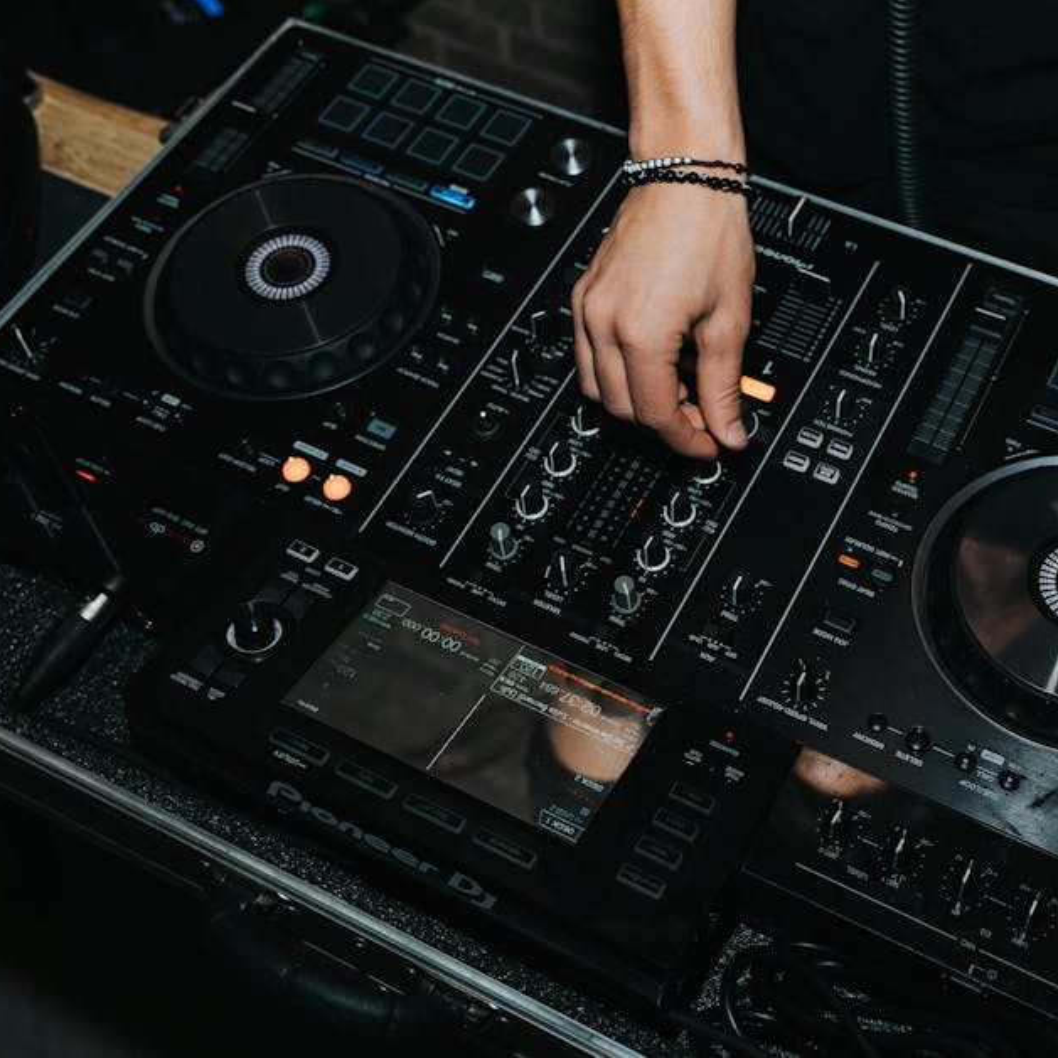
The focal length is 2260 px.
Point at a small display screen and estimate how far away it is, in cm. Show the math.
Pixel: (477, 710)
Endpoints: (325, 652), (624, 765)
Span in the image = sqrt((624 - 325)^2 + (765 - 652)^2) = 320 px
Physical span: about 14.2 cm
Distance from the camera = focal length * physical span / span in the image = 2260 * 14.2 / 320 = 100.3 cm
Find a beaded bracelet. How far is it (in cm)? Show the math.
Pixel: (684, 181)
Endpoints: (619, 174), (753, 187)
Span in the image = sqrt((753 - 619)^2 + (187 - 174)^2) = 135 px
Physical span: about 6.7 cm
Distance from the camera = focal length * physical span / span in the image = 2260 * 6.7 / 135 = 112.2 cm
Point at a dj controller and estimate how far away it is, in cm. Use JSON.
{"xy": [662, 597], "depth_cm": 103.9}
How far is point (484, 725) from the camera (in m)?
1.00
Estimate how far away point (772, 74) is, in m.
1.36
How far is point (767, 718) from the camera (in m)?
1.00
